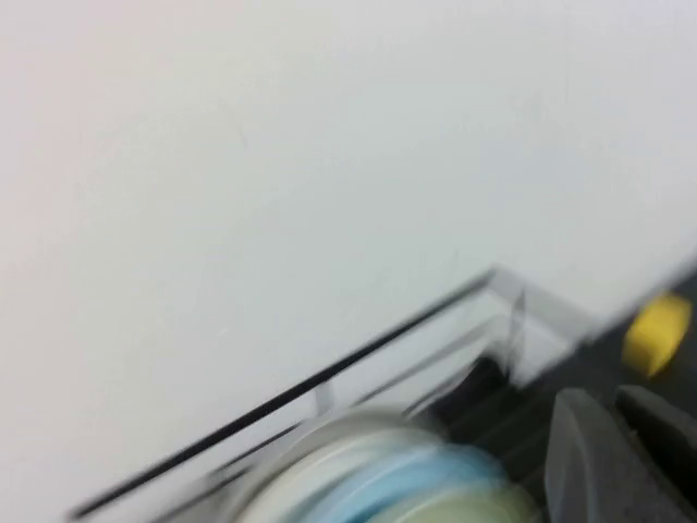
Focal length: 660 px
Input: I'd like the distance from the camera to the spot at (x=368, y=272). Give it in cm.
Output: 50.3 centimeters
Input: How far is it from the spot at (x=368, y=272) over to the spot at (x=491, y=169)? Give it in cm.
Output: 12.9 centimeters
Input: Depth order question: does the spot at (x=339, y=67) come after the spot at (x=631, y=298) going away from the camera?
Output: Nope
